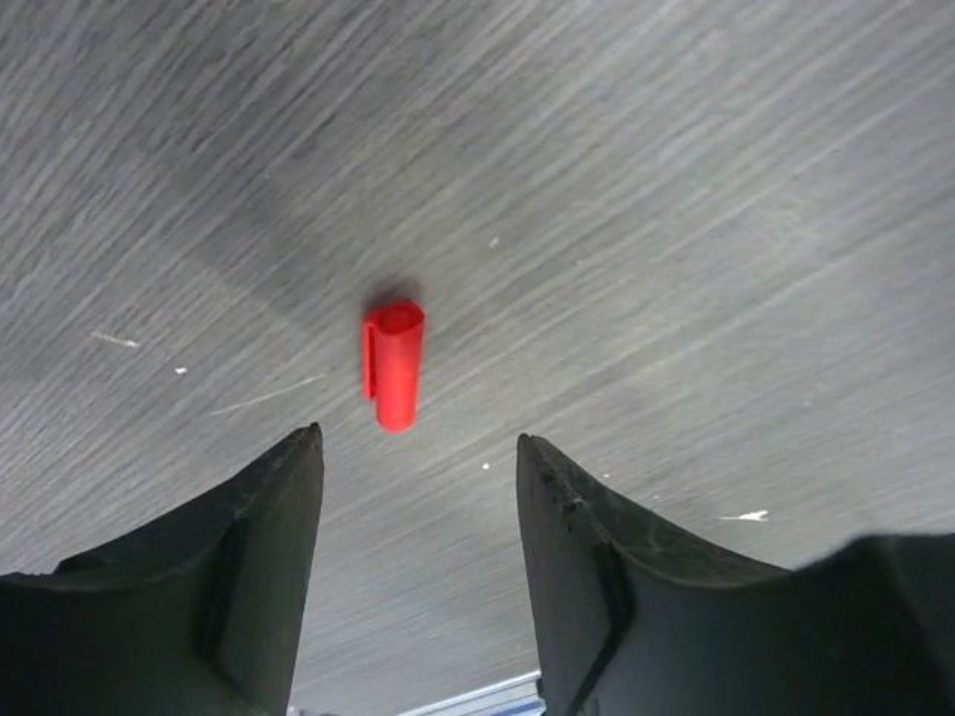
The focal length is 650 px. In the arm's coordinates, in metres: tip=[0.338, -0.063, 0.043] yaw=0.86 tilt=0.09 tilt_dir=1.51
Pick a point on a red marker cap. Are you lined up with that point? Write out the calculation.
Red marker cap: pixel (394, 321)
Spot straight below the gripper: (412, 378)
Error right in the image ≈ -0.004 m
Error up in the image ≈ 0.018 m
Image right, in the arm's axes = (cos(yaw), sin(yaw)) = (cos(0.86), sin(0.86)) = (0.652, 0.758)
Image up, in the arm's axes = (-sin(yaw), cos(yaw)) = (-0.758, 0.652)
Move = error right * image right + error up * image up = -0.004 * (0.652, 0.758) + 0.018 * (-0.758, 0.652) = (-0.016, 0.009) m
Goal = tip + move = (0.338, -0.063) + (-0.016, 0.009) = (0.322, -0.054) m
Distance to move = sqrt((-0.016)^2 + 0.009^2) = 0.018 m
Lined up (within 0.02 m)? 0.018 < 0.02, so yes
